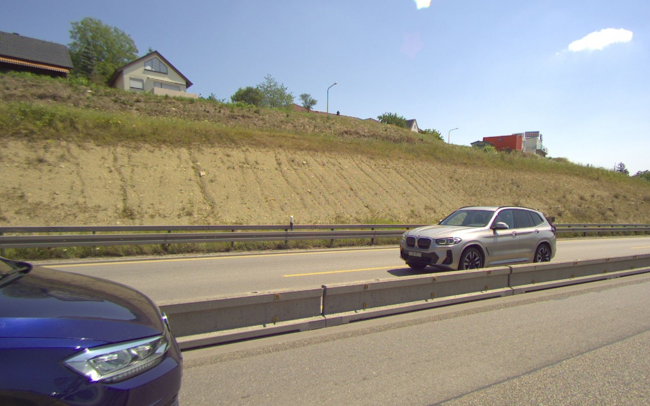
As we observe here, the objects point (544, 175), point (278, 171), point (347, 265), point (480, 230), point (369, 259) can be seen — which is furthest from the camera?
point (544, 175)

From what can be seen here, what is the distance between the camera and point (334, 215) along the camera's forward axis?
628 inches

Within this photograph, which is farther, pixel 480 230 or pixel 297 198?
pixel 297 198

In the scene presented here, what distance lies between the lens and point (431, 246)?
29.0 feet

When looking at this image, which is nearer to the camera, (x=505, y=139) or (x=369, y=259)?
(x=369, y=259)

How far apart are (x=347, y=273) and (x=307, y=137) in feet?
67.2

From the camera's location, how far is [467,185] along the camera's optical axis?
30.0 meters

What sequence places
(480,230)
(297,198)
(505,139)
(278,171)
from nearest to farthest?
(480,230) → (297,198) → (278,171) → (505,139)

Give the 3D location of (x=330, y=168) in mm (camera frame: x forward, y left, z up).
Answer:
(24217, -402, 2196)

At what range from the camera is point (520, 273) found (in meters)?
6.90

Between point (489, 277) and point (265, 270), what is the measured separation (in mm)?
4761

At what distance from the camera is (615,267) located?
28.7ft

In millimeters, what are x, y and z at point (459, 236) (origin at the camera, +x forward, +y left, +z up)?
(8438, -3196, -760)

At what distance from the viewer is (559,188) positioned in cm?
3872

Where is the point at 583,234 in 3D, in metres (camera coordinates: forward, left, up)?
(22.92, -16.77, -1.95)

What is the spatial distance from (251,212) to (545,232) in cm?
1242

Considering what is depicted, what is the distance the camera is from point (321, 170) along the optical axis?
2358cm

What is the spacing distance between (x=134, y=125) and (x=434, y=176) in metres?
21.7

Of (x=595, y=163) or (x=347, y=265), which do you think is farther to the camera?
(x=595, y=163)

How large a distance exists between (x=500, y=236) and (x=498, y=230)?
21 cm

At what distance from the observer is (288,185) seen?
20.8 m

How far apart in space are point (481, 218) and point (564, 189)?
117 feet

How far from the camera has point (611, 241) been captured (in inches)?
717
